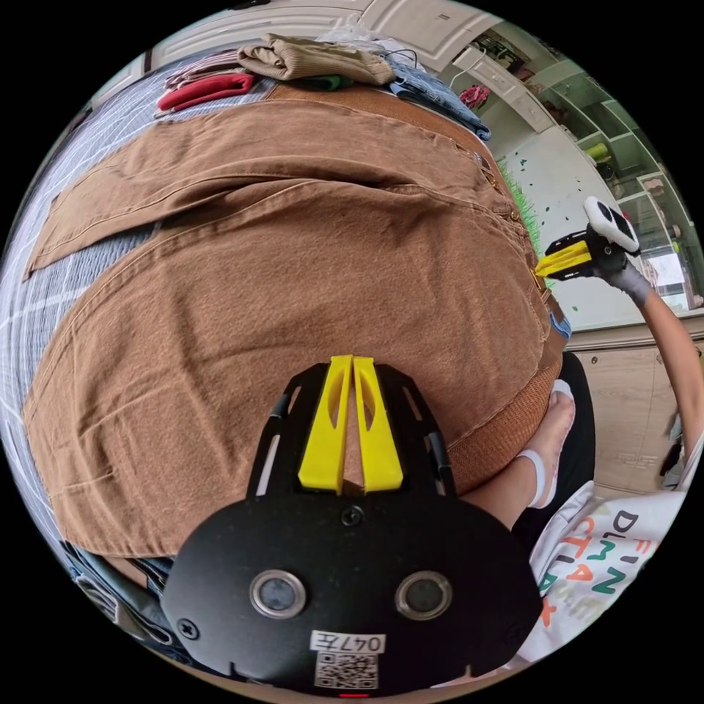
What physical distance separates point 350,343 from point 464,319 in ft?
1.022

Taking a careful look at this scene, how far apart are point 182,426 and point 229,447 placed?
0.316ft

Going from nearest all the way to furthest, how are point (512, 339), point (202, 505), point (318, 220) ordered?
point (202, 505) < point (318, 220) < point (512, 339)

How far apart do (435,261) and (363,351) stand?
0.998ft

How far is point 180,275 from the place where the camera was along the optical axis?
0.303 meters

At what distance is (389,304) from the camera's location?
17.36 inches

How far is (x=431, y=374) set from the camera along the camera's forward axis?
460mm

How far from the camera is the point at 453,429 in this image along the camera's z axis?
472mm

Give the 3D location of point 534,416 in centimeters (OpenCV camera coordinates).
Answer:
(65.4, 21.0, 55.7)

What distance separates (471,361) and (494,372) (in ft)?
0.343

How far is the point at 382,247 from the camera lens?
0.433 meters

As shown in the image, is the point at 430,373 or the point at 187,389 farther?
the point at 430,373

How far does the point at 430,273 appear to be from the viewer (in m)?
0.468

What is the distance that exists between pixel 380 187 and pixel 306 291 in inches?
12.20

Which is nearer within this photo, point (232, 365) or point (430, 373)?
point (232, 365)

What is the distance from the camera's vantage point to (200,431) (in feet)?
0.962

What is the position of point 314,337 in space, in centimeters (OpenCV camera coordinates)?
(-7.6, -4.1, 40.0)

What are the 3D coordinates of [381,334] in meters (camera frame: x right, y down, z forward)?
(0.059, -0.051, 0.436)

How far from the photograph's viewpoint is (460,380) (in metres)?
0.481

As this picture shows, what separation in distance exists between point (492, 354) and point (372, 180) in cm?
54.8

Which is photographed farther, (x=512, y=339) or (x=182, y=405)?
(x=512, y=339)

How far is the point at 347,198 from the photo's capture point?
348mm

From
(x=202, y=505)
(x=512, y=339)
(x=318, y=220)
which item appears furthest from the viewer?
(x=512, y=339)
